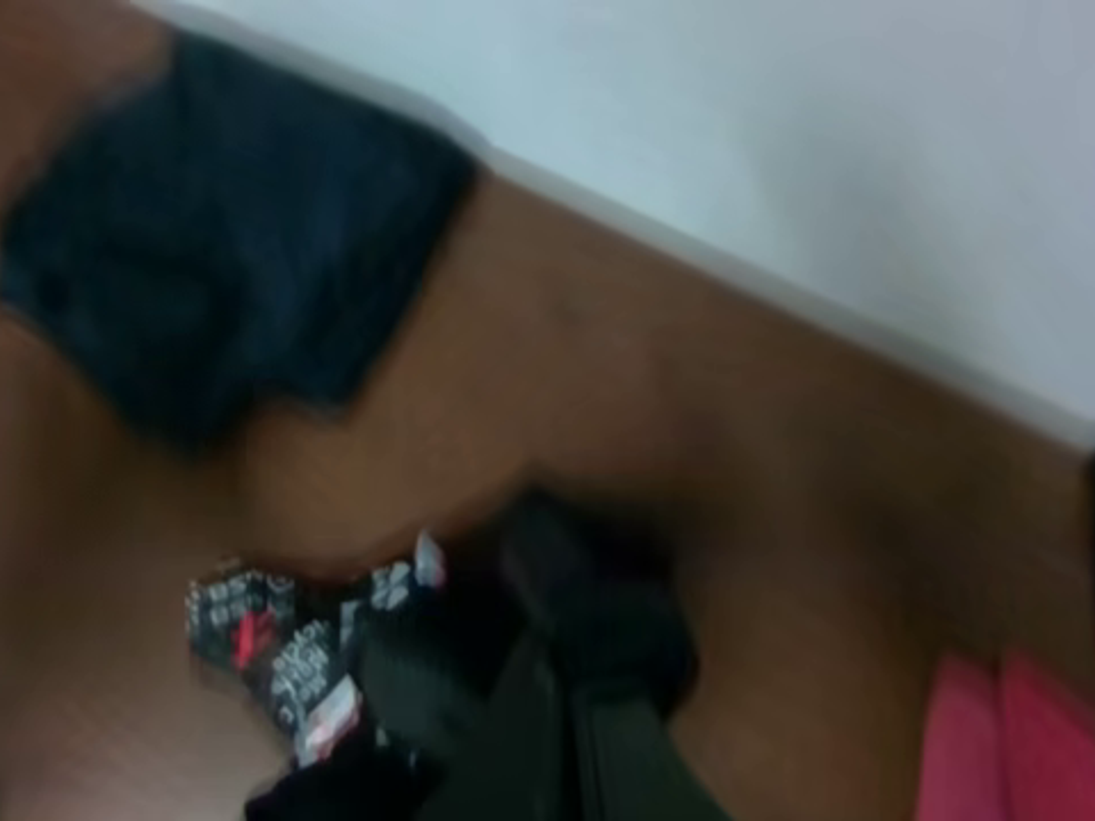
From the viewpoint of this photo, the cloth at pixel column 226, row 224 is 54.9 centimeters away.
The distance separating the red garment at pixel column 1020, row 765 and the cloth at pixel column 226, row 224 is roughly 65.1 centimeters.
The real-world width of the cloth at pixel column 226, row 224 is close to 26.6 centimeters.
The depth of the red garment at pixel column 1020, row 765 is 45.6 centimeters.
